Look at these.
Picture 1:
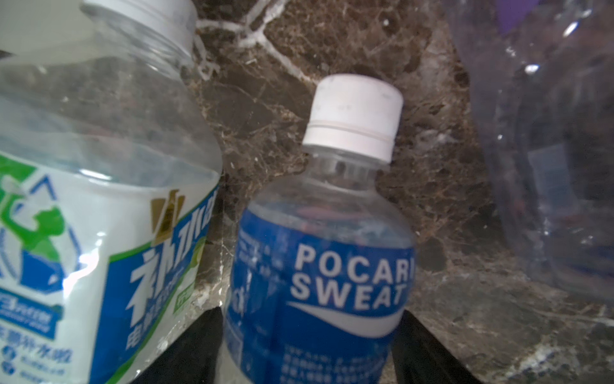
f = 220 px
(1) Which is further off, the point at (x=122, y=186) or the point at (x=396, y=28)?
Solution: Looks like the point at (x=396, y=28).
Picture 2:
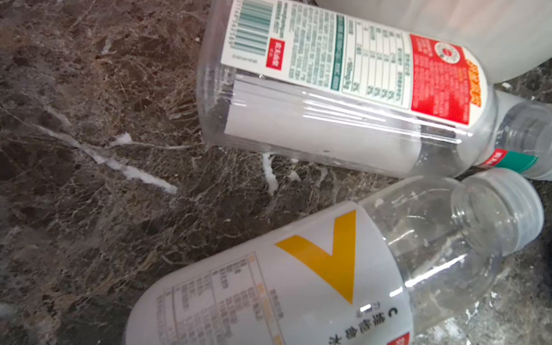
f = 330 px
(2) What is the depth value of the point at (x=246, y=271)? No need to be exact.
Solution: It's 0.13 metres away.
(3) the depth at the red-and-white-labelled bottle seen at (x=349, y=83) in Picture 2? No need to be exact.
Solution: About 0.13 metres.
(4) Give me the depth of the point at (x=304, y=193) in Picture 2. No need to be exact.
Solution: About 0.19 metres.
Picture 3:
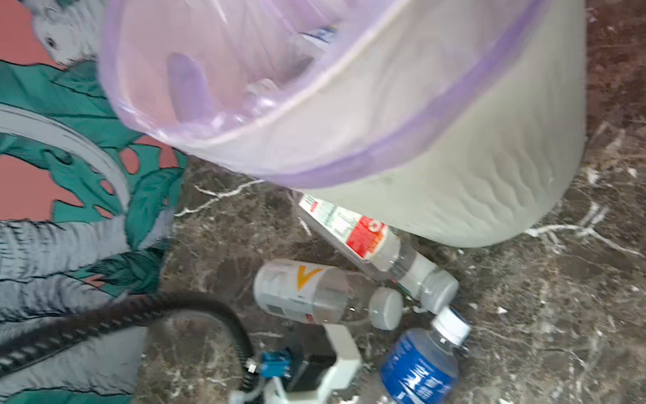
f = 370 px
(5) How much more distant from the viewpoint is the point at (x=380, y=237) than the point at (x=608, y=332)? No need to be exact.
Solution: It's 0.11 metres deeper.
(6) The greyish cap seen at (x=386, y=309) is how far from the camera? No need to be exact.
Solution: I'd say 0.37 metres.
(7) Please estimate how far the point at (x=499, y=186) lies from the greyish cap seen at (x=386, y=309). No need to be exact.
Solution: About 0.18 metres apart.
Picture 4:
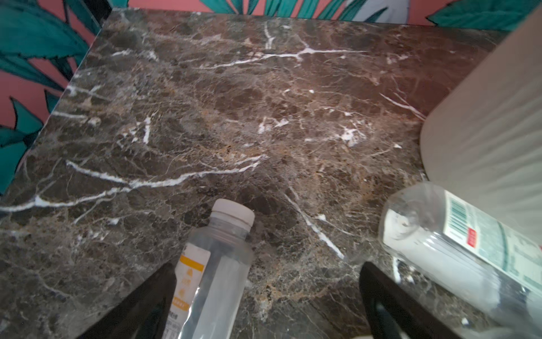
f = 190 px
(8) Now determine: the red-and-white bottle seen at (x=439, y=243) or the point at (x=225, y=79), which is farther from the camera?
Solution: The point at (x=225, y=79) is the more distant one.
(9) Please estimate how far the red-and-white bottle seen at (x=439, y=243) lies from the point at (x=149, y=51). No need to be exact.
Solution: About 0.42 metres.
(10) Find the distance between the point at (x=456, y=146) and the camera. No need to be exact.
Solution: I'd say 0.20 metres.
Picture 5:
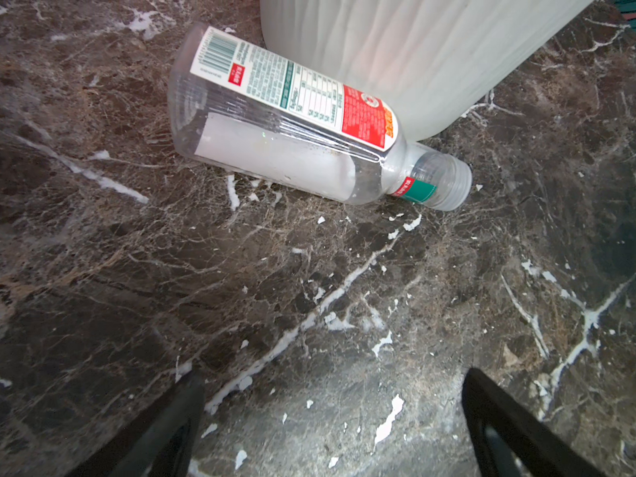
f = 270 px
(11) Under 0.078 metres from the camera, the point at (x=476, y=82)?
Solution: Nope
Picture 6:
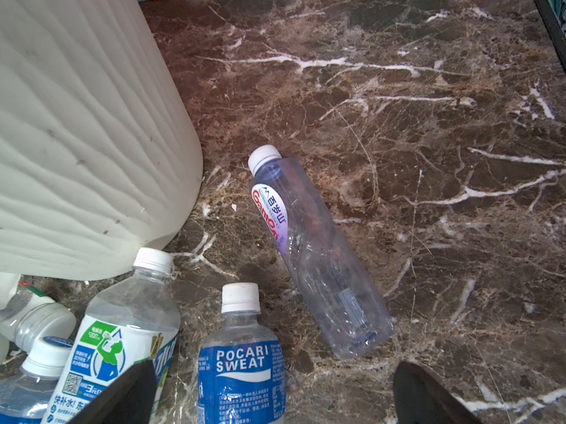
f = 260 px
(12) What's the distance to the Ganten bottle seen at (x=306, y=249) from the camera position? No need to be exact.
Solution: Approximately 0.20 metres.
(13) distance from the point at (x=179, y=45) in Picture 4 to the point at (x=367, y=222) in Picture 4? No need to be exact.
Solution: It's about 0.37 metres.
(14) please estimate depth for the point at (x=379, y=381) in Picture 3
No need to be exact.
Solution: It's 0.40 metres away.
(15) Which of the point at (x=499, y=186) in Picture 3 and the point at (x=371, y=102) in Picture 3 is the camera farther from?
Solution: The point at (x=499, y=186) in Picture 3, I'd say.
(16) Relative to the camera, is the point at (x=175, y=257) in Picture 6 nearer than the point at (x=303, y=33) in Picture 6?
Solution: Yep
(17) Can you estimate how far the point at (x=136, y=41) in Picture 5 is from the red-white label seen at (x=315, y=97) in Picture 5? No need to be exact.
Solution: I get 0.16 metres.
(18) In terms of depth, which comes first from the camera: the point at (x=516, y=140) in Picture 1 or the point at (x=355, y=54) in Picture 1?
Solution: The nearer one is the point at (x=516, y=140) in Picture 1.
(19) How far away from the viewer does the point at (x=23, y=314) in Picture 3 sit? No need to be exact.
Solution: 0.66 metres or so.
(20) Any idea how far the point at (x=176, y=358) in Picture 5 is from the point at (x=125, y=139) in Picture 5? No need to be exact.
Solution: It's about 0.14 metres.
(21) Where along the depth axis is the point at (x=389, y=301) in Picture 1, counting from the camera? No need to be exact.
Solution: Roughly 0.07 metres.
